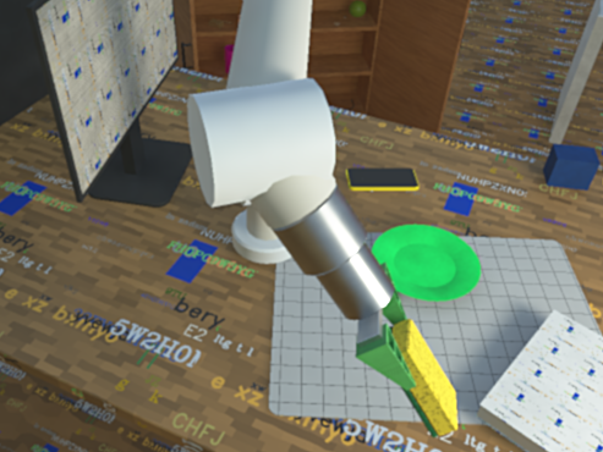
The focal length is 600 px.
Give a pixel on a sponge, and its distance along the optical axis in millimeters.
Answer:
[427, 381], 597 millimeters

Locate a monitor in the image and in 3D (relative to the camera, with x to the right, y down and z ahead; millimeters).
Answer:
(111, 71), at (-325, -265, 1022)

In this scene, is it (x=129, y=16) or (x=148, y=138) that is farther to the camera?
(x=148, y=138)

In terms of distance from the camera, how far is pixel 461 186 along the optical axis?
1269mm

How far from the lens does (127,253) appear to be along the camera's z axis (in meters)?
1.072

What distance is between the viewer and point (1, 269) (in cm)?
102.7

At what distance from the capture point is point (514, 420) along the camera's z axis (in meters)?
0.825

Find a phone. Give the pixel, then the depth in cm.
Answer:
[382,178], 126.1 cm

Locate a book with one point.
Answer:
(569,400)

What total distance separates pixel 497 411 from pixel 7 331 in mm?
744

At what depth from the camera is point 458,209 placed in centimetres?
121.1

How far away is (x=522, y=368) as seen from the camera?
2.922 feet

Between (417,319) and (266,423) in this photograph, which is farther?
(417,319)

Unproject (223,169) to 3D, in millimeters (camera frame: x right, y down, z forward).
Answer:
(-63, -46, 484)

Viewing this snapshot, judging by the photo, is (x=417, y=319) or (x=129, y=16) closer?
(x=417, y=319)

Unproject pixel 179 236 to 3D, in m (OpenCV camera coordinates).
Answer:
(-0.228, 0.019, 1.112)

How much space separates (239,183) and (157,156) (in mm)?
831

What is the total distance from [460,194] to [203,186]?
32.17 inches

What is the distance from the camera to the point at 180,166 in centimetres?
125.7

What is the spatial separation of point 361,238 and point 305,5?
26.3 centimetres

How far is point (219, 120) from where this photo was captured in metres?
0.481
